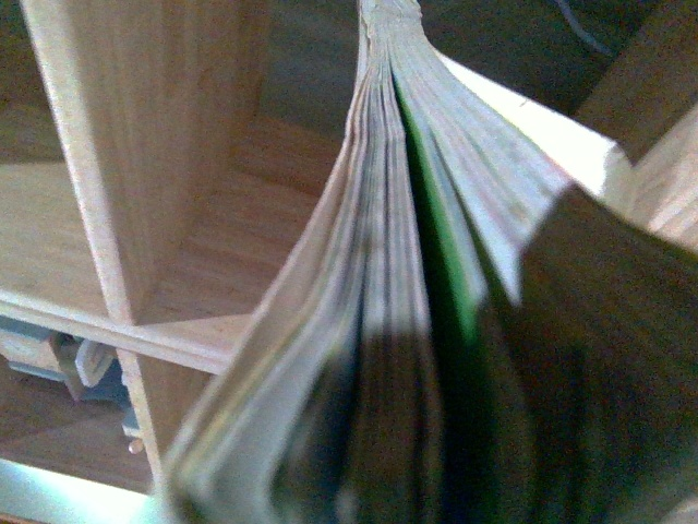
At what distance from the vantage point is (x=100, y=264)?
26.1 cm

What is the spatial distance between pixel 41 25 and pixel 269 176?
0.285m

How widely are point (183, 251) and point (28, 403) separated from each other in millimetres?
692

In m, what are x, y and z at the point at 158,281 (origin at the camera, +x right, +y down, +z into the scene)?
(-0.145, 0.011, 0.331)

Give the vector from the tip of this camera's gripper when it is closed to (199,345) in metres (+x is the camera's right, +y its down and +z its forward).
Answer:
(-0.117, 0.035, 0.215)

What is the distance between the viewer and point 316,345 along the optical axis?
0.210ft

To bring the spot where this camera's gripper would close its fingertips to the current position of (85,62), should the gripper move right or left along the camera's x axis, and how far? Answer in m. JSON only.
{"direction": "left", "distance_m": 0.116}

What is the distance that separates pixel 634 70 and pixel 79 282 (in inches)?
19.13

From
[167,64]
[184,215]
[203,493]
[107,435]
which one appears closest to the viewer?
[203,493]

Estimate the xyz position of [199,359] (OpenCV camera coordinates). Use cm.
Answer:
(-11.2, 6.9, 32.4)

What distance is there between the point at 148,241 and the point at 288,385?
0.871ft

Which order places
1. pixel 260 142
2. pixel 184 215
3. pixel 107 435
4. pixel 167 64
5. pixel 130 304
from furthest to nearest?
pixel 107 435 → pixel 260 142 → pixel 184 215 → pixel 130 304 → pixel 167 64

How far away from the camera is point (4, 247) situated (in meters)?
0.323

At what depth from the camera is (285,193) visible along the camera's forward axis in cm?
43.2

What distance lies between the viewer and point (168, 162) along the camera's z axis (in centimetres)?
28.6

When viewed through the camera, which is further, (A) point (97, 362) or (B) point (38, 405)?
(B) point (38, 405)

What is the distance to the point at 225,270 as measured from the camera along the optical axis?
0.355m

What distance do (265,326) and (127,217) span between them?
0.222 m

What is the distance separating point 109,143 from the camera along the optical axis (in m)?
0.212

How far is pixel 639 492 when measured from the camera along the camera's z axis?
0.202 feet

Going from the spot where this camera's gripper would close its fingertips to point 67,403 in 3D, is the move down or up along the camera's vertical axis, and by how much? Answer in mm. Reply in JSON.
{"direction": "down", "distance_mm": 234}

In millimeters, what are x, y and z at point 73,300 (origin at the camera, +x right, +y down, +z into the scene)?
(-199, 24, 311)

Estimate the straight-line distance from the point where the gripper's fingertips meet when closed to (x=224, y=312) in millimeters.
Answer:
254

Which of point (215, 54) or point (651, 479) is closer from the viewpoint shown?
point (651, 479)

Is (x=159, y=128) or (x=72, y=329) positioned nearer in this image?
(x=159, y=128)

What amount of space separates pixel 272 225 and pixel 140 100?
0.604ft

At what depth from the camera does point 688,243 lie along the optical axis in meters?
0.266
